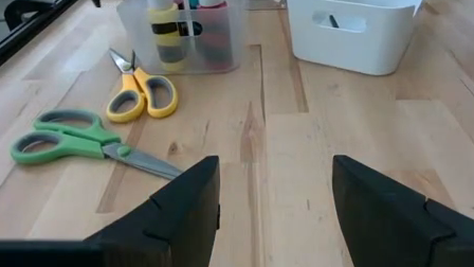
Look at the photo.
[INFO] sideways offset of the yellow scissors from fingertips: left by 12.6 centimeters
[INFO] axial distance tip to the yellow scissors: 27.1 centimeters
